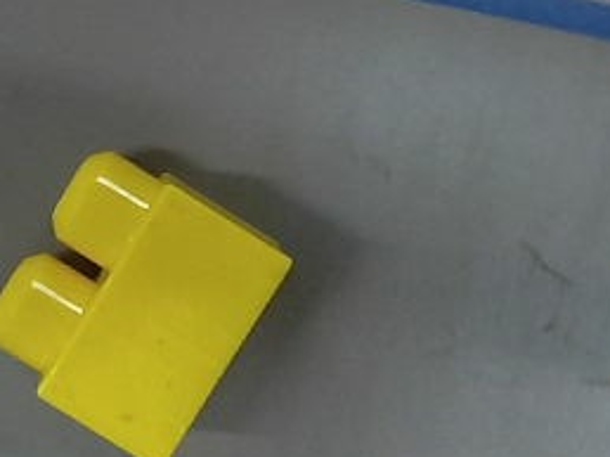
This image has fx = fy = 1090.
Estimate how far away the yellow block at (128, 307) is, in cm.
26.9
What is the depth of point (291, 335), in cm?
29.7
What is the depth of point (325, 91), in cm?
29.5
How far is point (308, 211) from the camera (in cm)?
29.6
